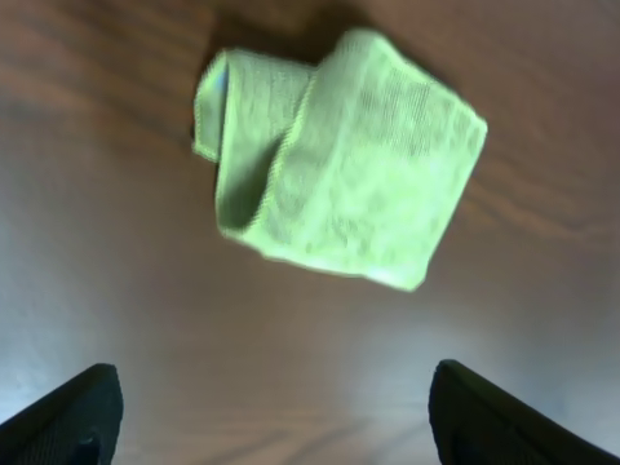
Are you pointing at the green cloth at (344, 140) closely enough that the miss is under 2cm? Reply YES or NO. NO.
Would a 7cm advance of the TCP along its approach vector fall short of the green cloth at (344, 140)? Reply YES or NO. YES.
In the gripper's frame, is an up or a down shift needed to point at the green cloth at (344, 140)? Up.
